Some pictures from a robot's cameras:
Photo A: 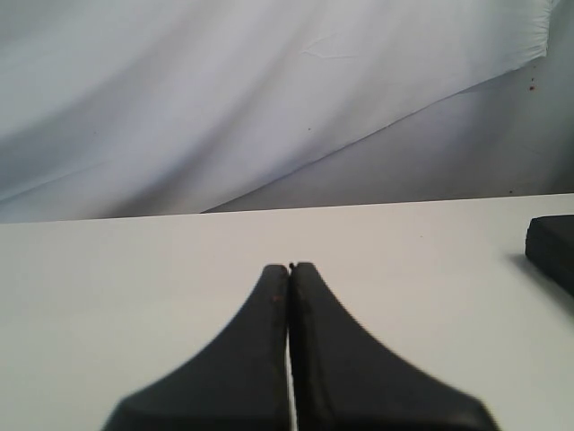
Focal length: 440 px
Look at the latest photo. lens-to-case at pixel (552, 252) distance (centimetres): 48.5
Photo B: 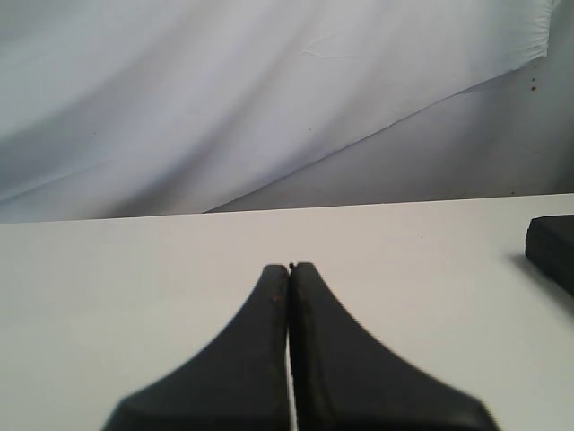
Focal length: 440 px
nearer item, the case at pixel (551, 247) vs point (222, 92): case at pixel (551, 247)
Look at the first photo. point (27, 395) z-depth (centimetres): 36.6
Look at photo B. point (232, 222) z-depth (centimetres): 65.2
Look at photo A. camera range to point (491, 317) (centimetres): 44.6
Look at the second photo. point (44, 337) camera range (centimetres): 43.1
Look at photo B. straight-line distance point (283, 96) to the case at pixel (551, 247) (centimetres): 53.4
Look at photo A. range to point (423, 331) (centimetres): 42.8
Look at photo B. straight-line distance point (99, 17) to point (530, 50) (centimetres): 79.1
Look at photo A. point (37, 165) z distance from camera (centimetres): 86.4
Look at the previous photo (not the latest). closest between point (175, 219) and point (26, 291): point (26, 291)
